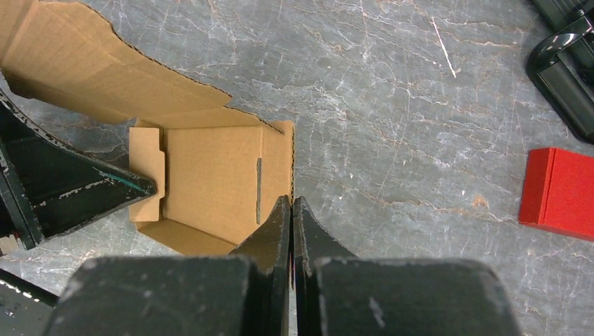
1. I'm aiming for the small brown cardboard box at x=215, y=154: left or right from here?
I'm going with left.
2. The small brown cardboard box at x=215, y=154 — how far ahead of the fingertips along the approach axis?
About 56 mm.
